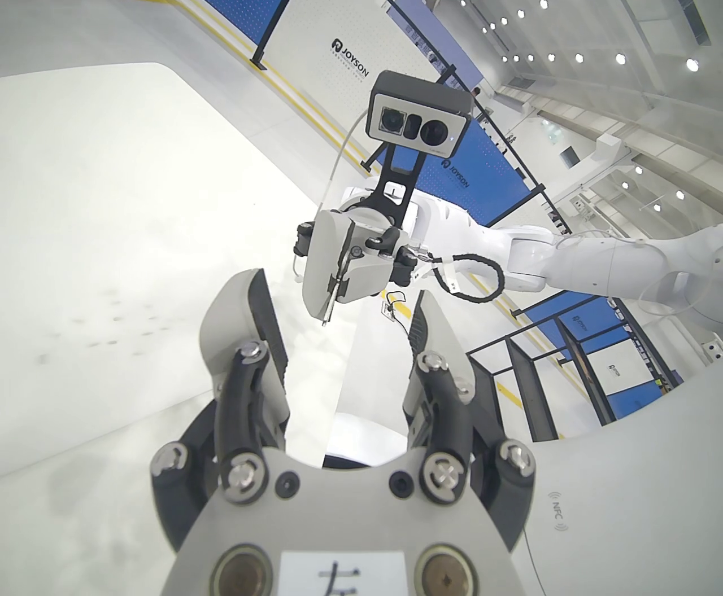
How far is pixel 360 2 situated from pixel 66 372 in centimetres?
305.8

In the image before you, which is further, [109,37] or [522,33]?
[522,33]

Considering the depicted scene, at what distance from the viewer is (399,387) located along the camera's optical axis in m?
1.580

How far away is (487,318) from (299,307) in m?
3.208

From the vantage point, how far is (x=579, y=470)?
28.6cm

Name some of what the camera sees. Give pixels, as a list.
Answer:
- key [326,314]

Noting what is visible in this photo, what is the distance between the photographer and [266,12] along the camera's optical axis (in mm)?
2140

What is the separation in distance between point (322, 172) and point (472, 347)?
2052 mm

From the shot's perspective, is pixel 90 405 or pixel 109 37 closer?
pixel 90 405

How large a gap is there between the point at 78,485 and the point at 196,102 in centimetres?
61.0

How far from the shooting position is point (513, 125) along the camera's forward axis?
5376 millimetres

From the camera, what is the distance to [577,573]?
23.4cm

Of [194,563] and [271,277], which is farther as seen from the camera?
[271,277]

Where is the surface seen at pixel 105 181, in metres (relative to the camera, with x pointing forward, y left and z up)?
(0.303, 0.293, 0.139)

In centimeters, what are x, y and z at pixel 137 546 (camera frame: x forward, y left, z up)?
(19.0, 16.7, -19.5)

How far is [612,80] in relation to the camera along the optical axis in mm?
4004

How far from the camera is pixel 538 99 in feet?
17.237

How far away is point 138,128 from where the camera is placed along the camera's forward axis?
0.371m
